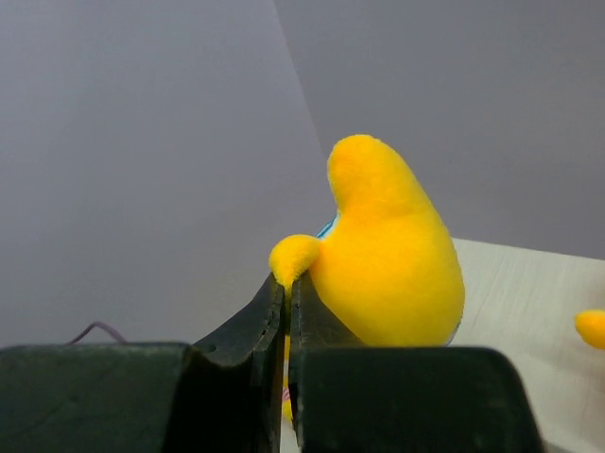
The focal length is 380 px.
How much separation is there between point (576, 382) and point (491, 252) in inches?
6.38

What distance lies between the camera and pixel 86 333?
0.694m

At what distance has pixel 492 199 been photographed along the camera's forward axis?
1.806ft

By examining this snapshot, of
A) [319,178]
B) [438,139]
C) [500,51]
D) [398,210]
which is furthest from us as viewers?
[319,178]

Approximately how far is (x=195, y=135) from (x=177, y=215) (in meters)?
0.157

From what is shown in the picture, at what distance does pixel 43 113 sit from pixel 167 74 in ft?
0.659

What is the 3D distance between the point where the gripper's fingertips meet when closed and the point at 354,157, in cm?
5.6

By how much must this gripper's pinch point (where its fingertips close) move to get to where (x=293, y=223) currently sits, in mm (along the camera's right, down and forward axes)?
(-20, -33, 730)

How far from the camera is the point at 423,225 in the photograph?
0.511 ft

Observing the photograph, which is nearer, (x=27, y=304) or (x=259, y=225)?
(x=27, y=304)

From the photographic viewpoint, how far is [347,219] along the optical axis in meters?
0.154

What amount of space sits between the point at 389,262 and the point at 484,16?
1.368 ft

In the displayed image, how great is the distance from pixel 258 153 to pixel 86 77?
327 millimetres

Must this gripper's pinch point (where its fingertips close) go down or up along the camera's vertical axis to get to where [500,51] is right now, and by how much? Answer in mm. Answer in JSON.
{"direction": "up", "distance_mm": 227}

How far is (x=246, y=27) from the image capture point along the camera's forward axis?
0.688m

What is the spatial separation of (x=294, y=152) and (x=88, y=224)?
429 millimetres

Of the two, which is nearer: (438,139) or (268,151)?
(438,139)

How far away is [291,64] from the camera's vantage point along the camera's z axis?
760mm

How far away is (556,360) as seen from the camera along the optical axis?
288 millimetres

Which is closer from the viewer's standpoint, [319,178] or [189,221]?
[189,221]

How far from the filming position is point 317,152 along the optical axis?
2.812 feet

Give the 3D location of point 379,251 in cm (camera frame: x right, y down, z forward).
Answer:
(3.0, 0.9, 14.8)

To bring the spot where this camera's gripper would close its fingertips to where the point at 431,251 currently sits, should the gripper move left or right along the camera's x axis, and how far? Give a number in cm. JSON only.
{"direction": "right", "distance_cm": 5.7}

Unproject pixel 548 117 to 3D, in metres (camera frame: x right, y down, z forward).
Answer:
(0.282, -0.129, 0.425)

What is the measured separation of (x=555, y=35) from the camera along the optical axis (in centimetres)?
38.0

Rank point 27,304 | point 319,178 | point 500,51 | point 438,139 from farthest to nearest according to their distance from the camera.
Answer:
point 319,178, point 27,304, point 438,139, point 500,51

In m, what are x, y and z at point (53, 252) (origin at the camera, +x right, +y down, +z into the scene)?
(-0.424, 0.039, 0.625)
